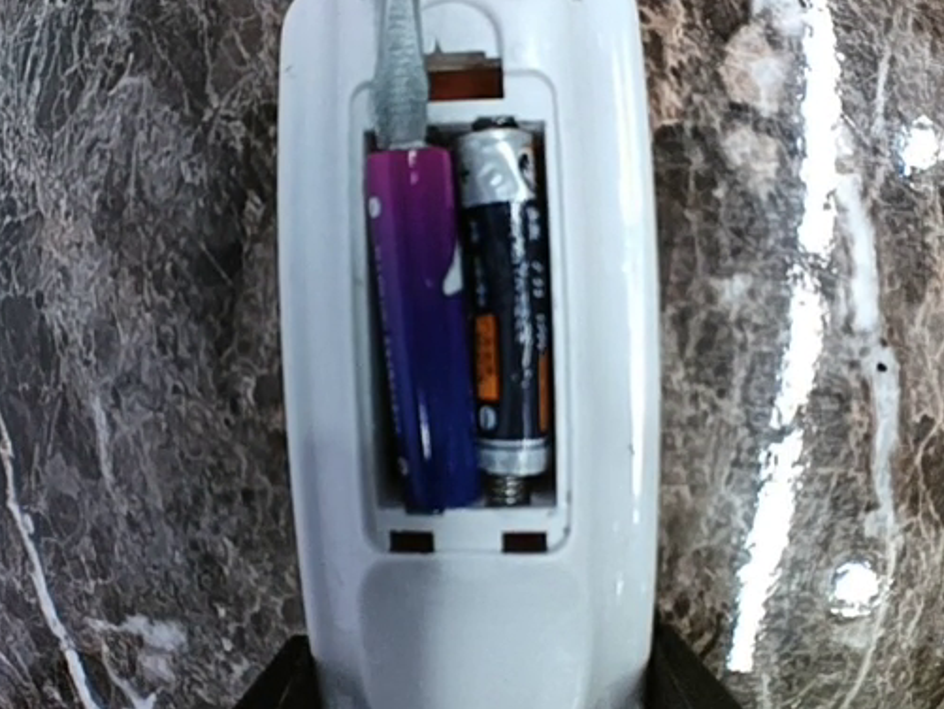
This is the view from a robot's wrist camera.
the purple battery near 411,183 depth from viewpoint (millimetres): 73
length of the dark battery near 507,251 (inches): 1.8
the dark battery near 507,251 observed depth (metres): 0.075
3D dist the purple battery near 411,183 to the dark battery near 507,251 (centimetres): 1.4
